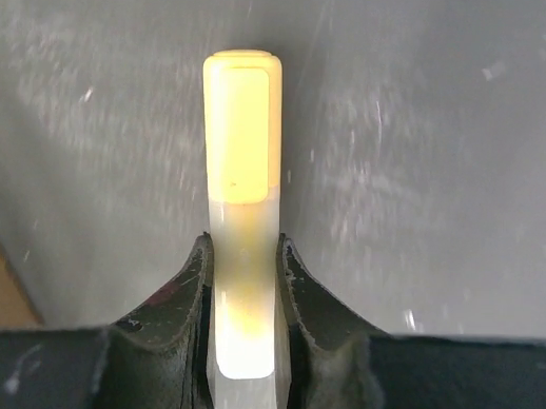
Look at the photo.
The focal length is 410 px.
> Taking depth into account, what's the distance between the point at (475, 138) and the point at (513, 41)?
Roughly 3.4 centimetres.
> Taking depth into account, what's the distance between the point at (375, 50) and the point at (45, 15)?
Roughly 11.3 centimetres.
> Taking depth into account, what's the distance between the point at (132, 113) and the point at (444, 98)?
Roughly 11.2 centimetres.
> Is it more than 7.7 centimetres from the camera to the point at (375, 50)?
Yes.
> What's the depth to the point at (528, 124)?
Around 14.7 centimetres.
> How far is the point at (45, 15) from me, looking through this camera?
That's 13.6 centimetres.
